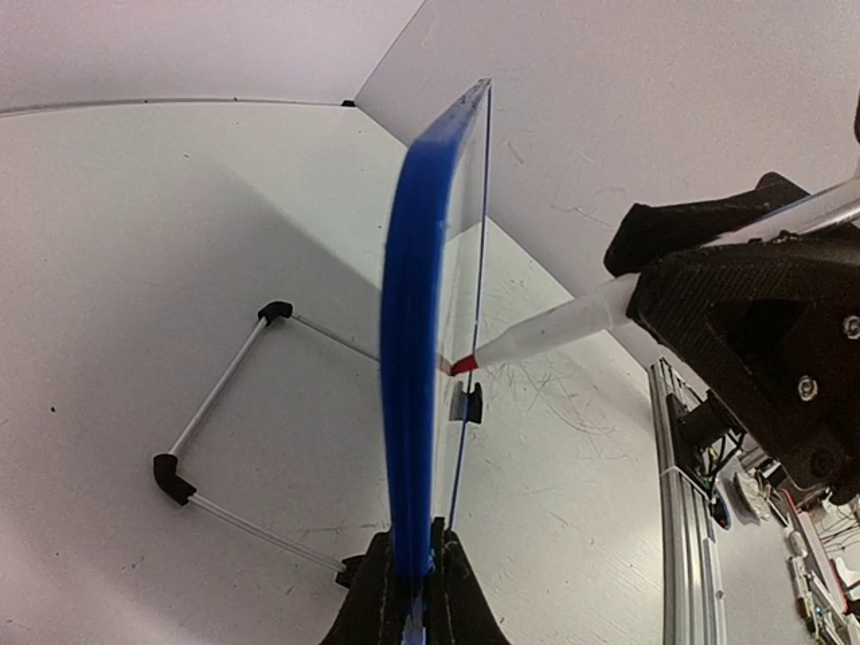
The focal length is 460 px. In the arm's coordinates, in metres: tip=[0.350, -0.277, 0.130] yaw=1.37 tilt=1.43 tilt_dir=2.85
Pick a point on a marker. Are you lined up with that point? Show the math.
Marker: pixel (578, 319)
Going straight down, the gripper lands at: (256, 636)
Error right in the image ≈ 0.005 m
Error up in the image ≈ 0.030 m
Image right, in the arm's axes = (cos(yaw), sin(yaw)) = (cos(1.37), sin(1.37)) = (0.199, 0.980)
Image up, in the arm's axes = (-sin(yaw), cos(yaw)) = (-0.980, 0.199)
Move = error right * image right + error up * image up = 0.005 * (0.199, 0.980) + 0.030 * (-0.980, 0.199) = (-0.028, 0.011) m
Goal = tip + move = (0.350, -0.277) + (-0.028, 0.011) = (0.322, -0.266) m
Length of the move = sqrt((-0.028)^2 + 0.011^2) = 0.030 m
Lined up (within 0.02 m)? 0.030 >= 0.02, so no
